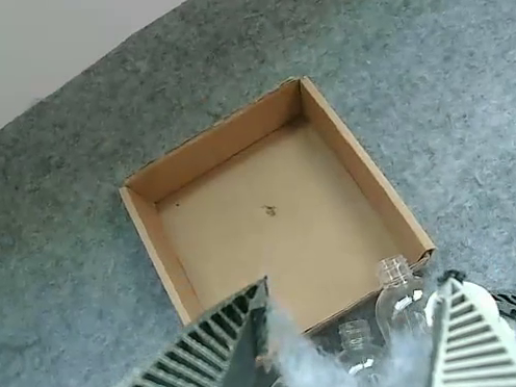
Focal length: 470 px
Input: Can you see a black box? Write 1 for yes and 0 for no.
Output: 0
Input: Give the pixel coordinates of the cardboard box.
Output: (292,235)
